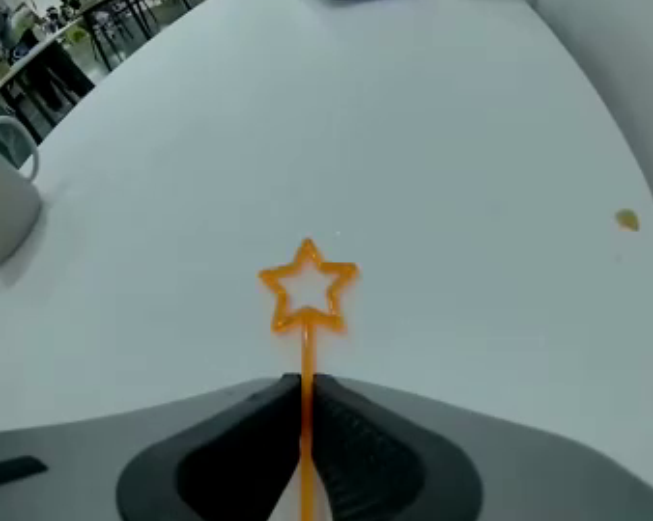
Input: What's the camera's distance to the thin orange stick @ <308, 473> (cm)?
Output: Around 10.8 cm.
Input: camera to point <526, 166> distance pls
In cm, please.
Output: Its depth is about 14.9 cm.
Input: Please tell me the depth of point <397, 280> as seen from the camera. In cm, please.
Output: It's about 12.8 cm away.
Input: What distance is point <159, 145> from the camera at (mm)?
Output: About 199 mm from the camera.
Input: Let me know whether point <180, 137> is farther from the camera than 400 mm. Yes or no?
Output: No
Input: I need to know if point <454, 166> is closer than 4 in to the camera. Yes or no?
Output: No
